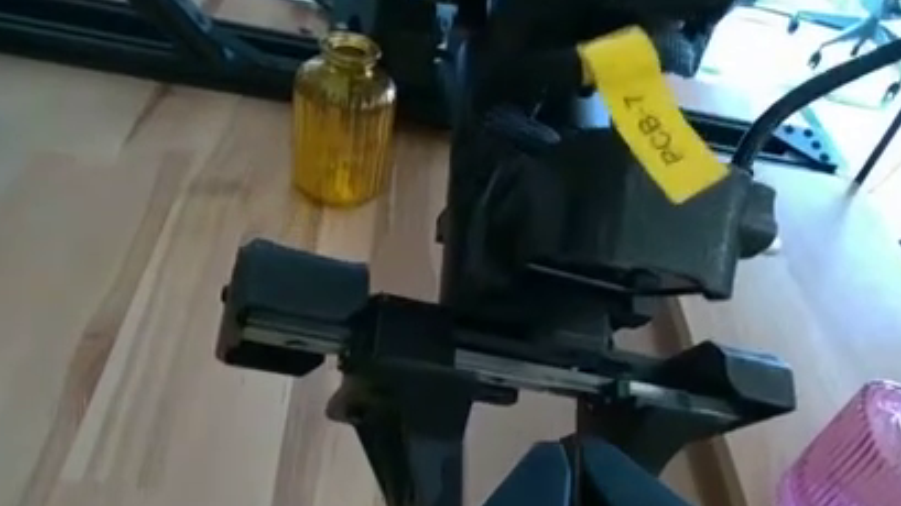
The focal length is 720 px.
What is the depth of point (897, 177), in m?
2.685
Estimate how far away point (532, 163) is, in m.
0.195
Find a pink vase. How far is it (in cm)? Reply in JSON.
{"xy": [882, 491], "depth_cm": 26.4}
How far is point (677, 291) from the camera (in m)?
0.188
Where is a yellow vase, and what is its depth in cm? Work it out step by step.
Position in the image: (344, 91)
Edge pixels: (344, 31), (344, 205)
Span in pixels = 205 - 31 = 174 px
Actual span ≈ 10.3 cm
Depth = focal length · actual span / span in pixels = 720 · 10.3 / 174 = 42.6 cm
